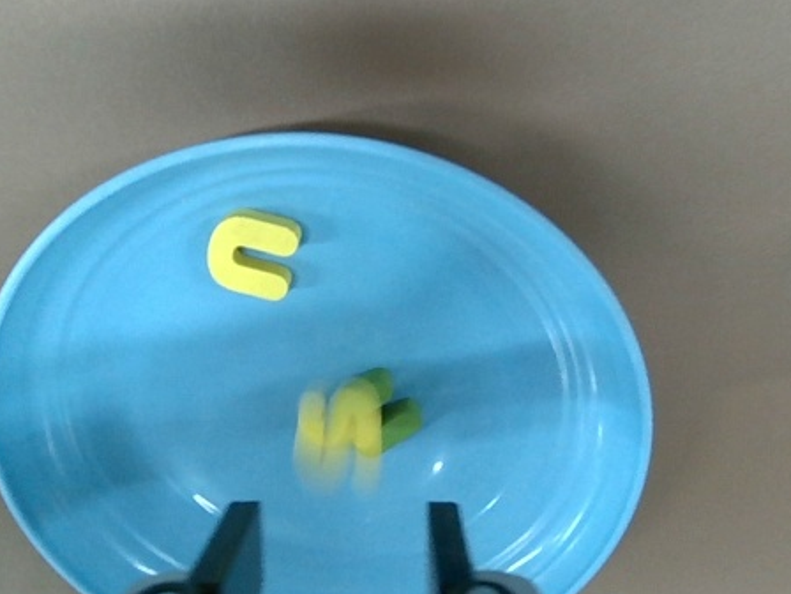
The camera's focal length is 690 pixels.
> With respect to the gripper, is the blue plate at [80, 359] located on the left or on the right?
It's left for the blue plate at [80, 359].
> In this picture, how far from the camera is the blue plate at [80, 359]? Round it.
The blue plate at [80, 359] sits about 20 centimetres away.
> Up or down, and how much, to bring the fingers in line with the blue plate at [80, 359] in the wrist camera picture? Round it.
3 centimetres up relative to the gripper axis.
